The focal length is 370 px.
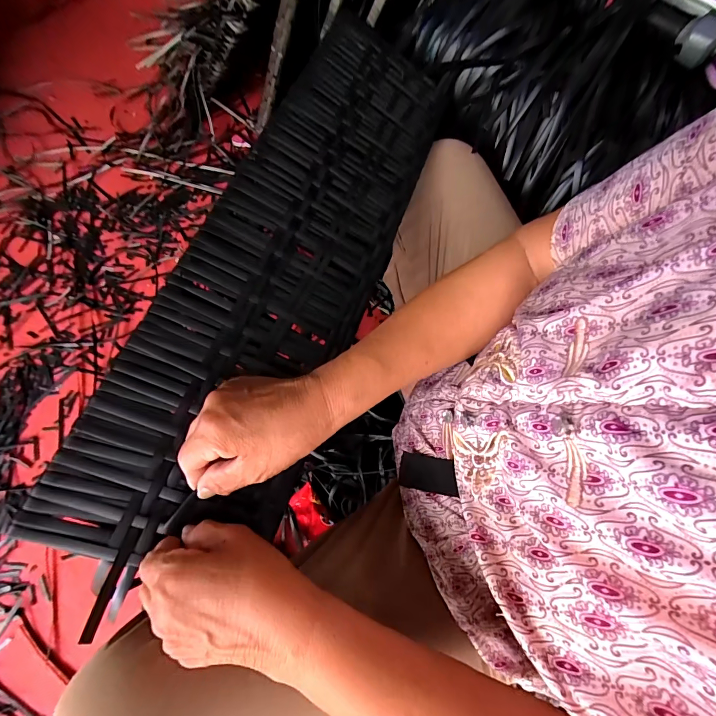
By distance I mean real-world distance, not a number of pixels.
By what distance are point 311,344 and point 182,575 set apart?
228 mm

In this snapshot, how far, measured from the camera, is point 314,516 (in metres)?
0.70

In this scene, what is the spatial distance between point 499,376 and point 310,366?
0.19 metres

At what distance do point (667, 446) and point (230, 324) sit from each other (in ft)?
1.08

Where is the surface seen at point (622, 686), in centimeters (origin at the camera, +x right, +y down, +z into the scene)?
(12.1, 15.1, 16.9)

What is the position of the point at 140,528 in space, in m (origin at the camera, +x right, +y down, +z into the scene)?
(-0.173, 0.136, 0.293)

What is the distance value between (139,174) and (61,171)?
8.99 inches

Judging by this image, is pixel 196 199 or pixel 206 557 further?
pixel 196 199

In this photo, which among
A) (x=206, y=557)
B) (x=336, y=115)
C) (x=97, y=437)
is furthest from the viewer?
(x=336, y=115)

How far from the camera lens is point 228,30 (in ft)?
3.01

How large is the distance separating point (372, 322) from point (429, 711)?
0.77 m

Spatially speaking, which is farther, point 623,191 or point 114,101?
point 114,101

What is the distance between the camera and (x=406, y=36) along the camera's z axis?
556 millimetres

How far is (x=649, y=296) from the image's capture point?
0.609 ft

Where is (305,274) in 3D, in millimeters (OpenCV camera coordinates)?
(-57, -89, 400)

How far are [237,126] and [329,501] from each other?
3.744 feet

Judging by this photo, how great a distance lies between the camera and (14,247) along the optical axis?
3.255 ft

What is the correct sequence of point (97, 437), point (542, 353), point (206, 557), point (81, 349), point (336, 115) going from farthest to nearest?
point (81, 349) > point (336, 115) > point (97, 437) > point (206, 557) > point (542, 353)

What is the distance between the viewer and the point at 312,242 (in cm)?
41.5

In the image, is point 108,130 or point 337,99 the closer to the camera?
point 337,99

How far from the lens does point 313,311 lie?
1.301ft

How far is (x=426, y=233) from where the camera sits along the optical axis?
0.53 metres

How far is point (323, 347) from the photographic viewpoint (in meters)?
0.40
